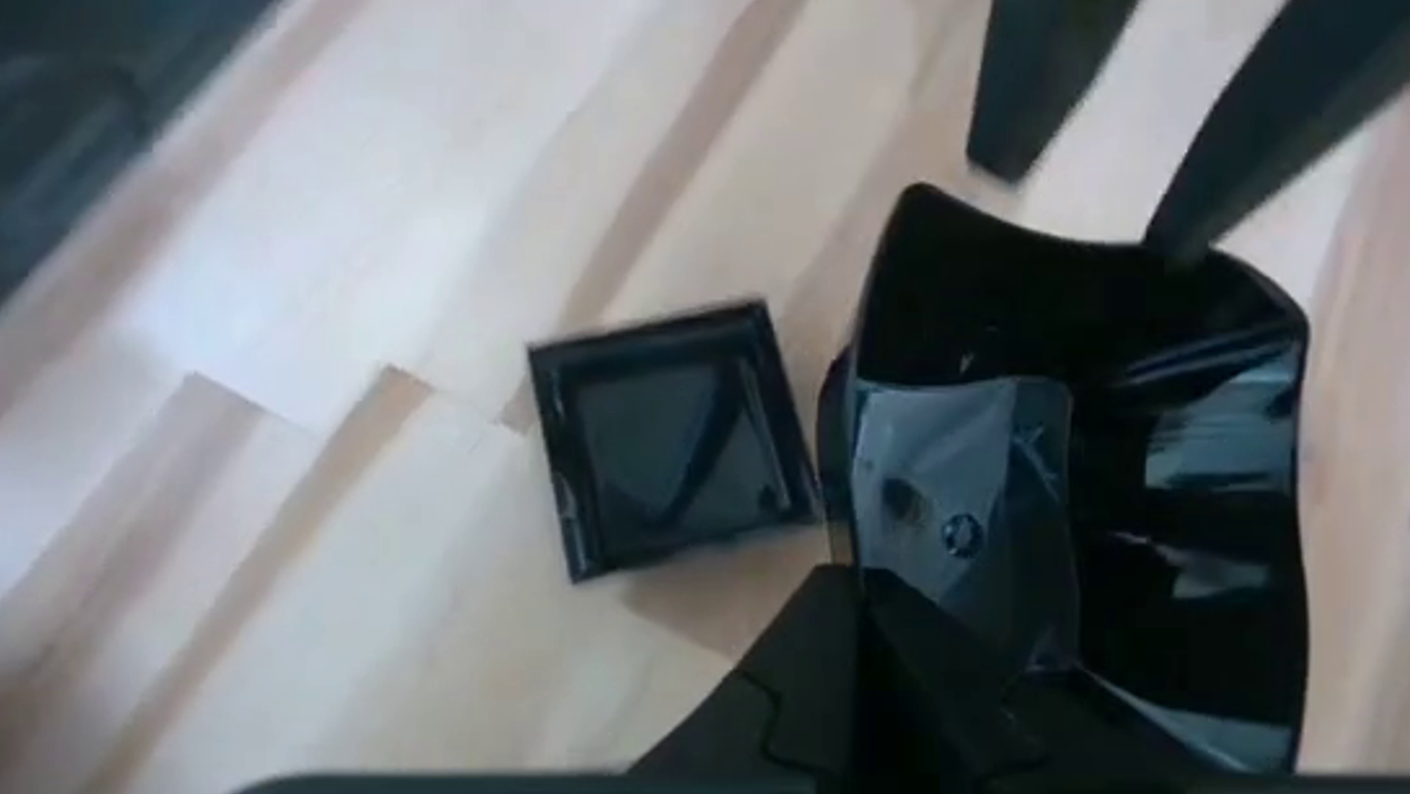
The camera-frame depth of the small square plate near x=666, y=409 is 21.9 cm.
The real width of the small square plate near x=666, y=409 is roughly 6.2 cm.
